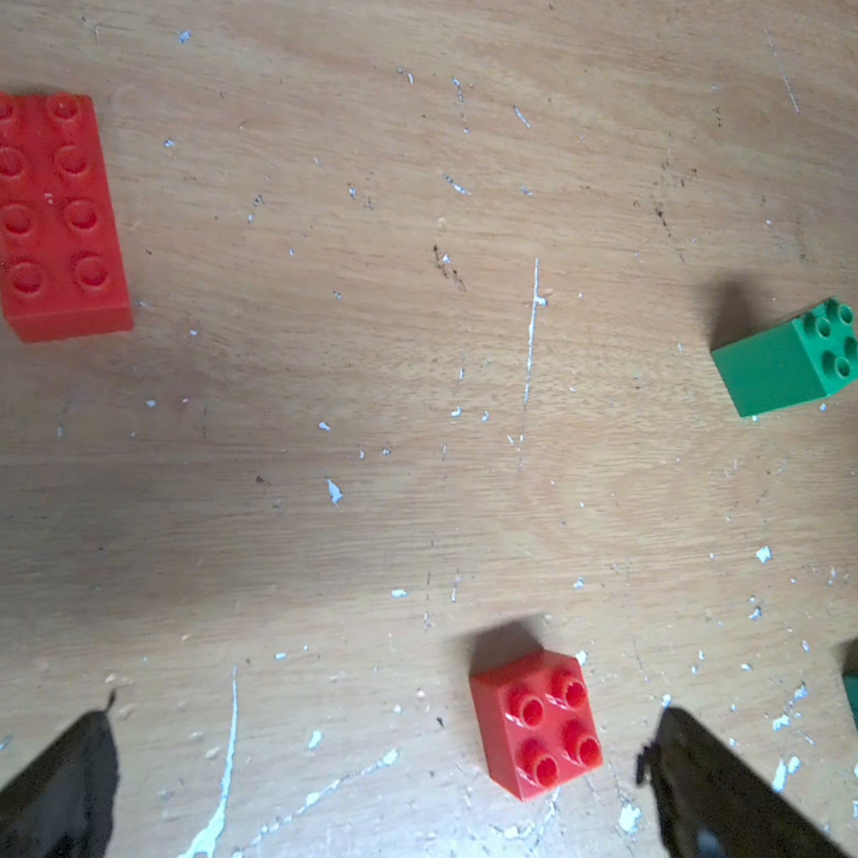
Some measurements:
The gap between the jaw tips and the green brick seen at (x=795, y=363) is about 23 centimetres.
